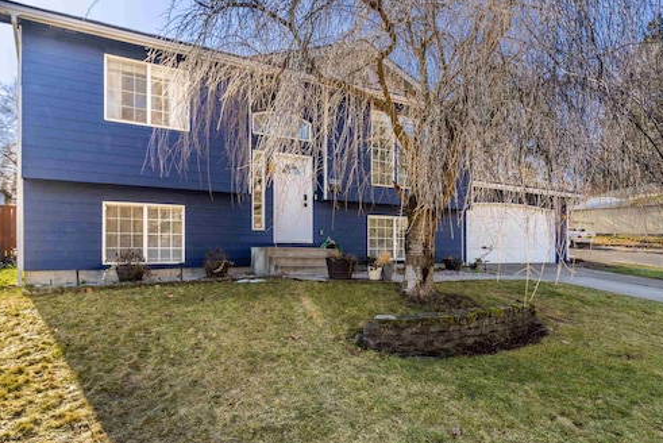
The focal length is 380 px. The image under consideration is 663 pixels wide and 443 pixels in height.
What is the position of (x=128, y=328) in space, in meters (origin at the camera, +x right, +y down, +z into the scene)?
(-2.58, 1.39, 4.91)

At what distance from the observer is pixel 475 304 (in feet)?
19.8

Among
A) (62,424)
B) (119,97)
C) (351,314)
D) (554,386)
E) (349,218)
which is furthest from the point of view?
(349,218)

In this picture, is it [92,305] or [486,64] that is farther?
[92,305]

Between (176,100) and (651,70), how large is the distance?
5.55m

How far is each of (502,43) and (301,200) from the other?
272 inches

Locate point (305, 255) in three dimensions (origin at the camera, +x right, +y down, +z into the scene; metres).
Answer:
(-0.63, 0.88, 9.50)

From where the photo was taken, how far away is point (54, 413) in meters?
3.05

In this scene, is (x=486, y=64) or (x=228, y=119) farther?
(x=228, y=119)

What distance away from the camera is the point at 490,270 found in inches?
459

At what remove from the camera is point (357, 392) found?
346 centimetres

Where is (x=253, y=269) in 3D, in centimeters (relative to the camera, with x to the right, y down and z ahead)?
(-191, 120, 942)

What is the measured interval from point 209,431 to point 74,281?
21.7 ft

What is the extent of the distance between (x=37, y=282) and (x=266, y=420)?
7.00 metres

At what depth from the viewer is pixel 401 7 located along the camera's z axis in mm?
4254

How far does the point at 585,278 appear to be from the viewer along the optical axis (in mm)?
11086

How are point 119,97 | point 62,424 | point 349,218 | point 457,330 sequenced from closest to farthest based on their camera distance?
point 62,424 → point 457,330 → point 119,97 → point 349,218

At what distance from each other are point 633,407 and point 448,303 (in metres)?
2.81

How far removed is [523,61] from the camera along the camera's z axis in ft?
12.3

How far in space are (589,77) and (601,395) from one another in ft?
10.0

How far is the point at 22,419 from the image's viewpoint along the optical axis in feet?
9.74

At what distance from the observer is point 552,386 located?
3.69m

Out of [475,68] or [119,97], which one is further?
[119,97]
